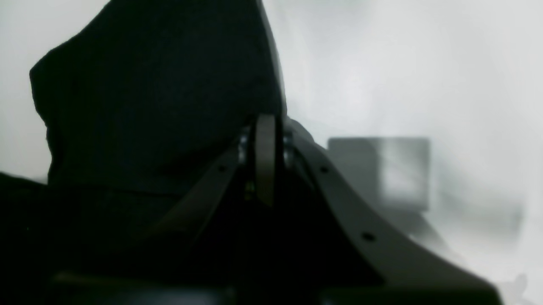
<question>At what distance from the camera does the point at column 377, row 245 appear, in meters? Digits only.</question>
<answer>0.055</answer>
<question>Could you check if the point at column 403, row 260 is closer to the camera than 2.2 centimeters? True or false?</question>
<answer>False</answer>
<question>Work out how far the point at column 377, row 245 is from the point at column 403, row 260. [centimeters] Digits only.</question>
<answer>0.6</answer>
